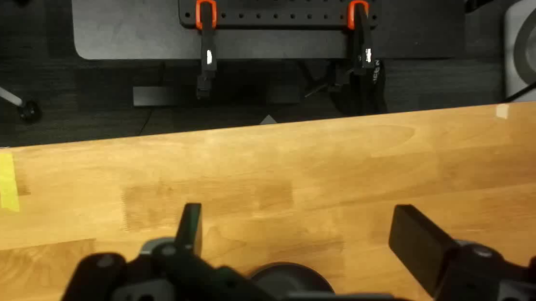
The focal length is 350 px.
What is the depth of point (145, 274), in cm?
11.1
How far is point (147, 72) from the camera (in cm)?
128.8
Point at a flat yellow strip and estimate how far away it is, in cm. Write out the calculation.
Location: (6, 183)
Opposite edges: (2, 153), (10, 210)
Size in the image = √((10 - 2)² + (210 - 153)²) = 58 px
Real size ≈ 8.7 cm
Depth = focal length × real size / size in the image = 350 × 8.7 / 58 = 52.5 cm
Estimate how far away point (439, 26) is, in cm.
59.5
